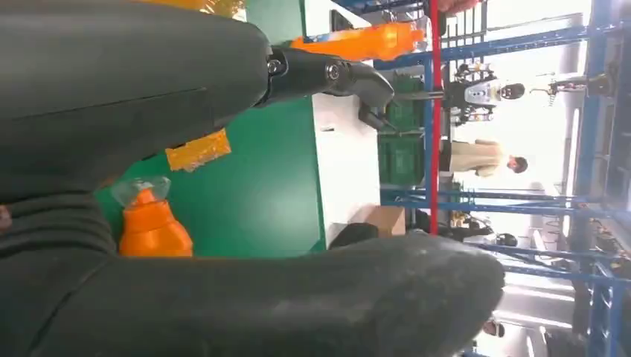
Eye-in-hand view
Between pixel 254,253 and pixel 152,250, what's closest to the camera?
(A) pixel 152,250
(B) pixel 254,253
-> A
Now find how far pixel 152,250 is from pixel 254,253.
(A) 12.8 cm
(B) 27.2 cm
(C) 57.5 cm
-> B
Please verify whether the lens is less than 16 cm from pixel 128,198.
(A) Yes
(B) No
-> B
